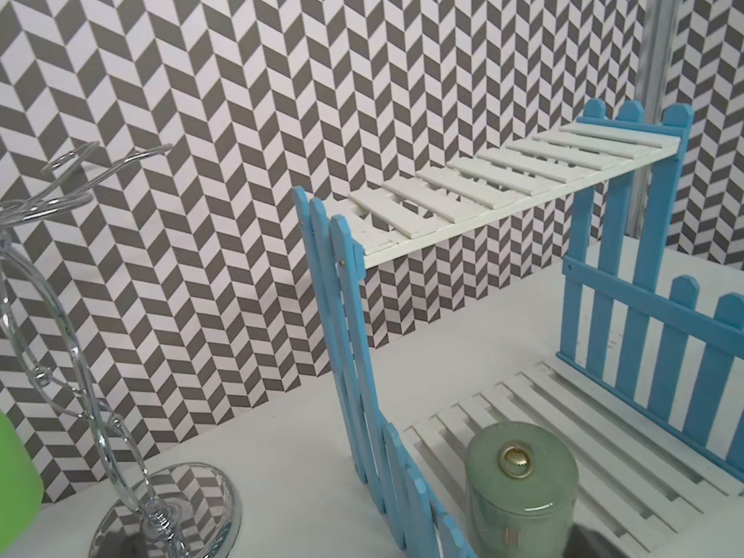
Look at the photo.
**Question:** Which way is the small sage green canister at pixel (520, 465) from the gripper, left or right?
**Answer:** right

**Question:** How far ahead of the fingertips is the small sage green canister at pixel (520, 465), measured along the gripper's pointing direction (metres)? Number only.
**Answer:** 0.178

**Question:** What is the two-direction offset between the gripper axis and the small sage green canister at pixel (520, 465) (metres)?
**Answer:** 0.139 right, 0.168 down

